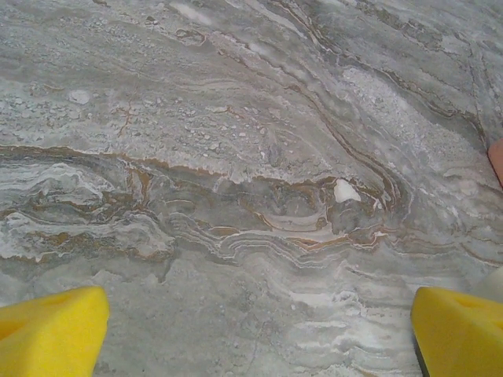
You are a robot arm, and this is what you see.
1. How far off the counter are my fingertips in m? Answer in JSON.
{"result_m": 0.073}
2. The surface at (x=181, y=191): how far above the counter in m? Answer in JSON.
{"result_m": 0.000}
